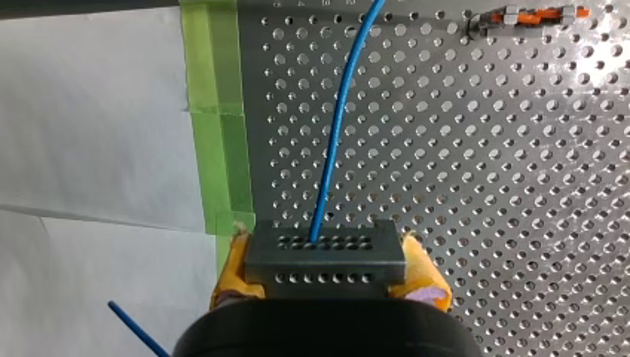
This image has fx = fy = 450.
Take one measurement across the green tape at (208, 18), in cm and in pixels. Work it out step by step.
True size ≈ 4.8 cm
Edges: (194, 135), (245, 130)
Apparent size = √((245 − 194)² + (135 − 130)²) = 51 px
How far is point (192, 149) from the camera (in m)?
0.417
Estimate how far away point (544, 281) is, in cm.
40.1
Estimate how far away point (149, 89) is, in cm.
40.7
